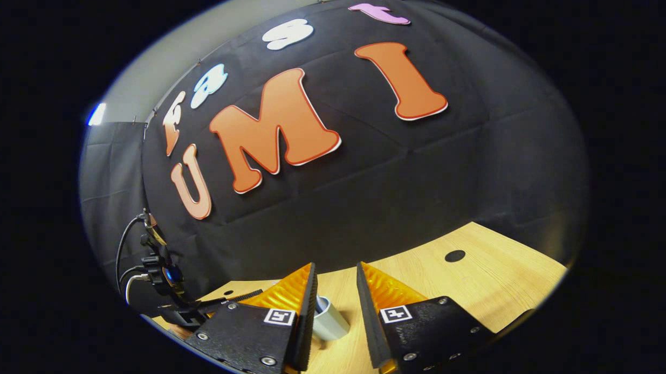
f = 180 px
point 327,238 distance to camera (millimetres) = 485
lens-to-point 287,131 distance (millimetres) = 429
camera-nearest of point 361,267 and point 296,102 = point 361,267
